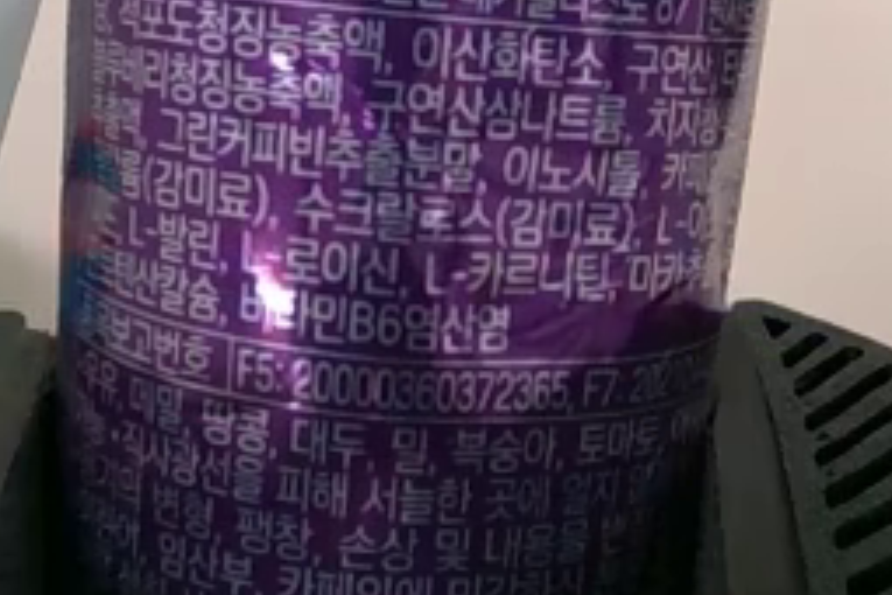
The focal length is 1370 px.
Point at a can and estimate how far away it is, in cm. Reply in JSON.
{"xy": [404, 110], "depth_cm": 9.0}
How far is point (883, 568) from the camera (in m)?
0.09
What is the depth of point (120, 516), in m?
0.10
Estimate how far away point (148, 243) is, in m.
0.10
